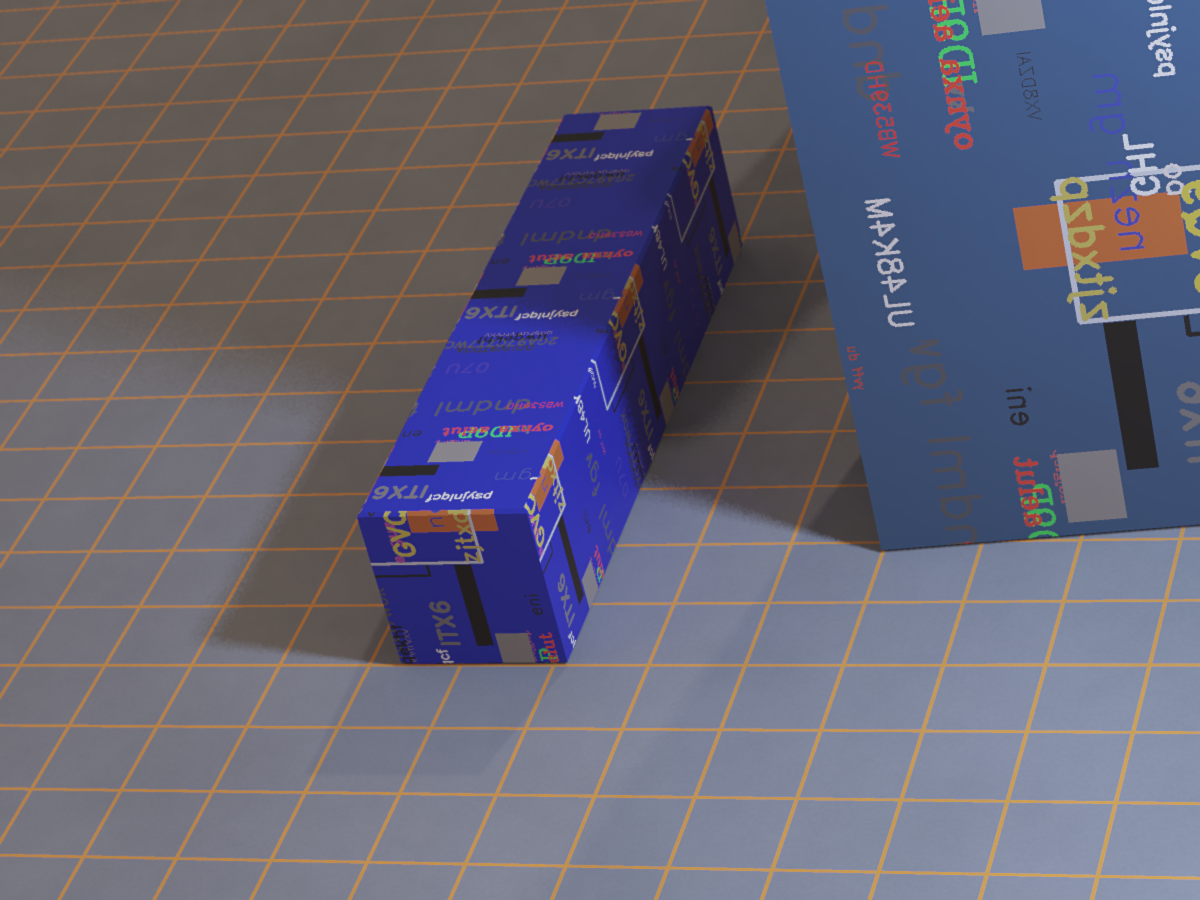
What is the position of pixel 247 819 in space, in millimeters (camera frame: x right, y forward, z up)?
(-75, 797, -79)

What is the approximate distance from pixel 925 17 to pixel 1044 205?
4.9 centimetres

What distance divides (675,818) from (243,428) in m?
0.211

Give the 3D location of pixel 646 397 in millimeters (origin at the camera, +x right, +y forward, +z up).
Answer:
(11, 875, 12)

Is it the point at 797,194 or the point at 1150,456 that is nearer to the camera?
the point at 1150,456

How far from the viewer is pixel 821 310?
91.9cm

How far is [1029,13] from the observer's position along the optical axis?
746mm

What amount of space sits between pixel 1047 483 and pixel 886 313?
55 mm

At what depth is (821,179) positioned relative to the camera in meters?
0.776

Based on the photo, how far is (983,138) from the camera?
0.764 m

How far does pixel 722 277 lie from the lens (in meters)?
0.935

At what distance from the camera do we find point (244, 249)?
1.008m

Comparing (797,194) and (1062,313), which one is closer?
(1062,313)

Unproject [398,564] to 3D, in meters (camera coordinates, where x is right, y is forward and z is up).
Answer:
(-0.044, 0.815, -0.025)

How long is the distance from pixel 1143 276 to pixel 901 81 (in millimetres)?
67

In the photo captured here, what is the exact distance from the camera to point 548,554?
0.809 m

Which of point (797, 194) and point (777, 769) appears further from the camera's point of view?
point (797, 194)

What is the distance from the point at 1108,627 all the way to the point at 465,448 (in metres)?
0.146

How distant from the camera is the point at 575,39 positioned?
1069mm

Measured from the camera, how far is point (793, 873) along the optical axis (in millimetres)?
744

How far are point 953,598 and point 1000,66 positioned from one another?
0.123 m
